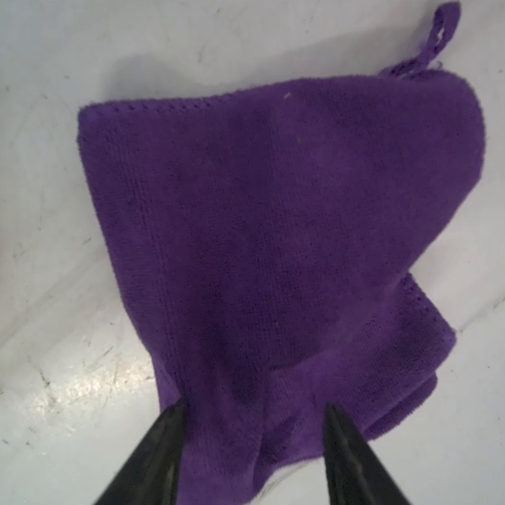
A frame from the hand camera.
<question>Does the extended centerline of the gripper come within 3 cm of the dark-purple cloth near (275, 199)? (yes/no)</question>
<answer>No</answer>
<question>What's the approach distance from the fingertips to the dark-purple cloth? Round it.</question>
<answer>3 cm</answer>
